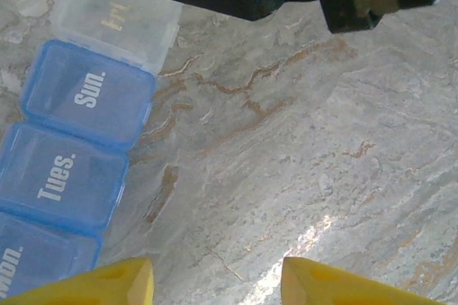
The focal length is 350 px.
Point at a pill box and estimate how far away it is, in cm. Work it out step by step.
Location: (52, 177)
Edges: (43, 222), (71, 136)
Size in the image = √((71 - 43)² + (222 - 136)²) = 90 px
Physical size ≈ 2.9 cm
Distance from the camera = focal length · physical size / size in the image = 350 · 2.9 / 90 = 11.3 cm
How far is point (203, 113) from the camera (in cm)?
14.6
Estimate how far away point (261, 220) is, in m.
0.15
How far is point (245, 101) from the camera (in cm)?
15.0
